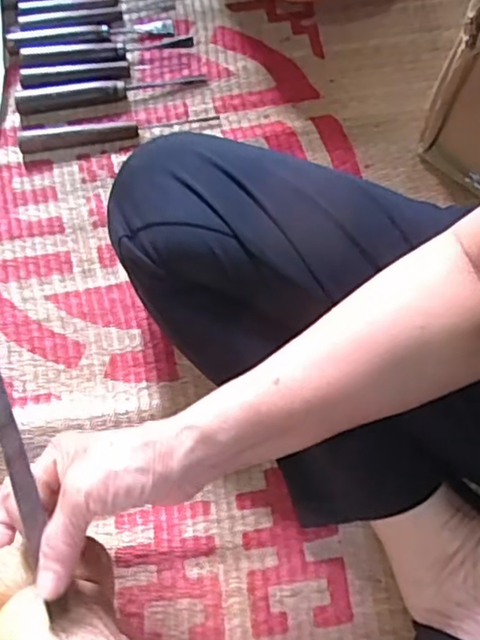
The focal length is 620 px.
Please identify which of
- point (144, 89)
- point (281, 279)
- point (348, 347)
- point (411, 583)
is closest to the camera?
point (348, 347)

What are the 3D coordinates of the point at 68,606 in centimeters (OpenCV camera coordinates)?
(-10.0, 16.4, 37.4)

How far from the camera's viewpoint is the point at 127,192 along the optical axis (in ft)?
1.429

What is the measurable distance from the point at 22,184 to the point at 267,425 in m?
0.337

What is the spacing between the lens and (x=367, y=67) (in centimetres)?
61.8

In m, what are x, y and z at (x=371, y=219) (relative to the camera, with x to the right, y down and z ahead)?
(0.088, -0.068, 0.424)

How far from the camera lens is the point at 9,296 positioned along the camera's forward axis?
0.525 meters

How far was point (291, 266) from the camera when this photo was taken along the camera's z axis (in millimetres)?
412

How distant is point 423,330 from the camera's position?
0.351 metres

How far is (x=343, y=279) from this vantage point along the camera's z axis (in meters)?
0.409

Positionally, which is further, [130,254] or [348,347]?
[130,254]

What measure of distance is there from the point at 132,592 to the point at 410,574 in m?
0.197

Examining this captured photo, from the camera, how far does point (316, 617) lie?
1.573 ft

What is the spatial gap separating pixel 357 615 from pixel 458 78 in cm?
40.9

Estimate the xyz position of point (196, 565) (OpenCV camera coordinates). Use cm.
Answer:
(-3.4, 17.8, 48.0)

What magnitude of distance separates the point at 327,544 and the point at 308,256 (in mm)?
222

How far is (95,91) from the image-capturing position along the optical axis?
578 millimetres

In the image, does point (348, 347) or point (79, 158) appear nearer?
point (348, 347)

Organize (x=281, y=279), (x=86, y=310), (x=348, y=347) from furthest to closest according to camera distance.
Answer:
(x=86, y=310), (x=281, y=279), (x=348, y=347)

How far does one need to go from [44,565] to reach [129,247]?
0.205m

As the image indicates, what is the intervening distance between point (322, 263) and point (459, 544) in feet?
0.675

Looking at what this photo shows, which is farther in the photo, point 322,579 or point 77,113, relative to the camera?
point 77,113

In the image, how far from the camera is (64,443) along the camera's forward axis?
1.283 ft
